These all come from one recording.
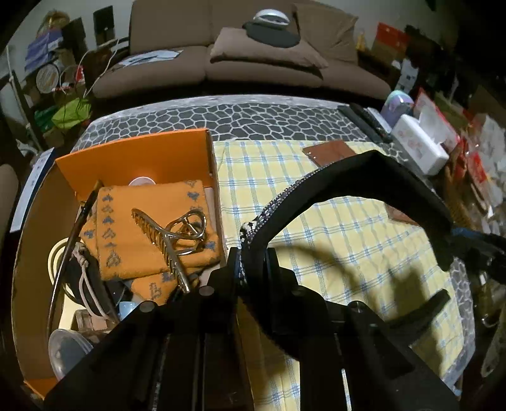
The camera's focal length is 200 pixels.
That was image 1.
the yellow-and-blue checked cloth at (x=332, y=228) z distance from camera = 25 centimeters
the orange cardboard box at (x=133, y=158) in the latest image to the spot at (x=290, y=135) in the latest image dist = 29 centimeters
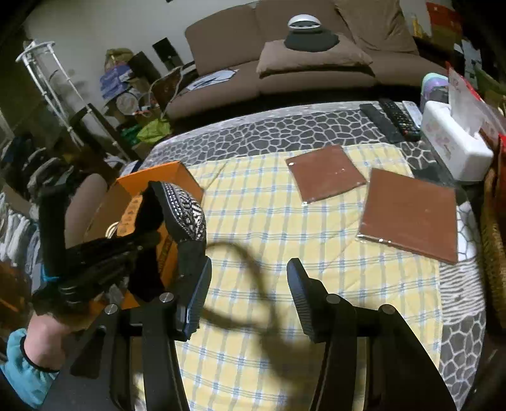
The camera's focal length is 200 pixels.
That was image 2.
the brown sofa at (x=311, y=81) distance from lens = 72 centimeters
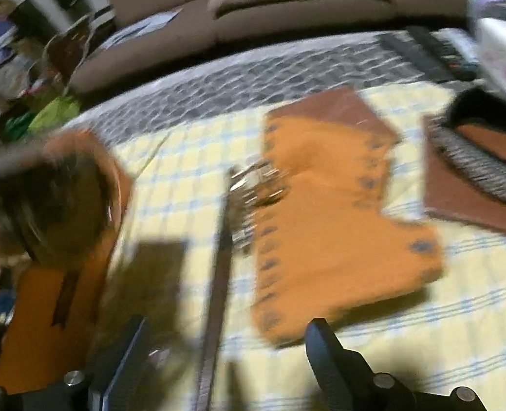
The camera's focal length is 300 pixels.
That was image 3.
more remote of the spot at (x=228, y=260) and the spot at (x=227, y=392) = the spot at (x=228, y=260)
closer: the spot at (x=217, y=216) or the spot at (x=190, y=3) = the spot at (x=217, y=216)
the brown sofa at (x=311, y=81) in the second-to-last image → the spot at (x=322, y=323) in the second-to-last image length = 95 centimeters
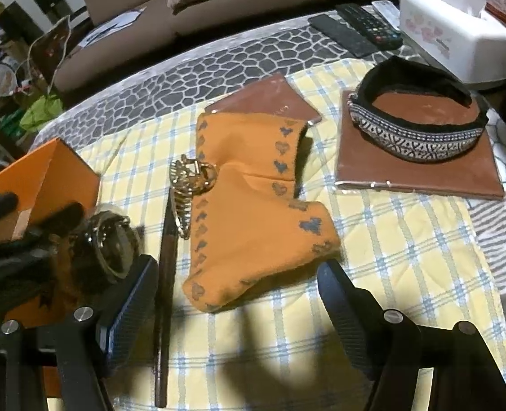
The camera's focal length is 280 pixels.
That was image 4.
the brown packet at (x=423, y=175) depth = 22 centimeters
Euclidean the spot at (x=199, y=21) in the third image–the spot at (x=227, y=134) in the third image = 75 centimeters
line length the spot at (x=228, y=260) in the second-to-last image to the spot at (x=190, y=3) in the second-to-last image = 124 centimeters
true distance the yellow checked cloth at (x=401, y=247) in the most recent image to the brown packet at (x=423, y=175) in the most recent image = 7 centimeters
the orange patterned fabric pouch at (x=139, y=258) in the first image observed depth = 14 centimeters
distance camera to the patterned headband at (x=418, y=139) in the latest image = 20 centimeters
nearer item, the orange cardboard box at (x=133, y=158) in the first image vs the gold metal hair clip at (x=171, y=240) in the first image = the gold metal hair clip
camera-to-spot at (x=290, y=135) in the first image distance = 37 centimeters
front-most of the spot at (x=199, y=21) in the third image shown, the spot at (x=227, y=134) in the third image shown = the spot at (x=227, y=134) in the third image shown
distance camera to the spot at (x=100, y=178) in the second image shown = 82 centimeters
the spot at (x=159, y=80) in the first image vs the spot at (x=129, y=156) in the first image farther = the spot at (x=159, y=80) in the first image
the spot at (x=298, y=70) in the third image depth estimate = 41 centimeters
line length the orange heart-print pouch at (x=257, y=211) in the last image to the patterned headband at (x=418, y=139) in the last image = 15 centimeters
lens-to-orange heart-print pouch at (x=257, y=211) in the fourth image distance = 19 centimeters
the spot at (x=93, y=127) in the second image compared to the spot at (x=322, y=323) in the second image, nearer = the spot at (x=322, y=323) in the second image
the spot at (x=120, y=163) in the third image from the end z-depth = 110 centimeters
